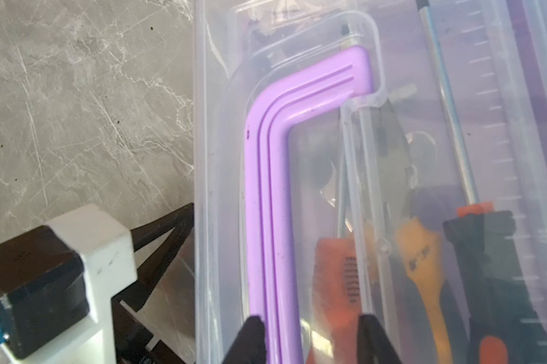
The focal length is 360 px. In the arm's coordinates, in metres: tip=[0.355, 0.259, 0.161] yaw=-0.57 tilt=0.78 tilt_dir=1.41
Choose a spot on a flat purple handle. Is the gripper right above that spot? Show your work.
Flat purple handle: at (281, 207)
Spot straight below the gripper: (390, 267)
Offset right in the image ≈ -0.019 m
Offset up in the image ≈ 0.032 m
Image right, in the arm's axes = (cos(yaw), sin(yaw)) = (cos(-0.57), sin(-0.57)) = (0.842, -0.540)
Image up, in the arm's axes = (-sin(yaw), cos(yaw)) = (0.540, 0.842)
Move = offset right * image right + offset up * image up = -0.019 * (0.842, -0.540) + 0.032 * (0.540, 0.842) = (0.001, 0.037) m
Target = tip + move = (0.355, 0.259) + (0.001, 0.037) = (0.356, 0.296) m
Length of the move = sqrt(0.001^2 + 0.037^2) = 0.037 m
Lined up (within 0.02 m)? 0.037 >= 0.02, so no
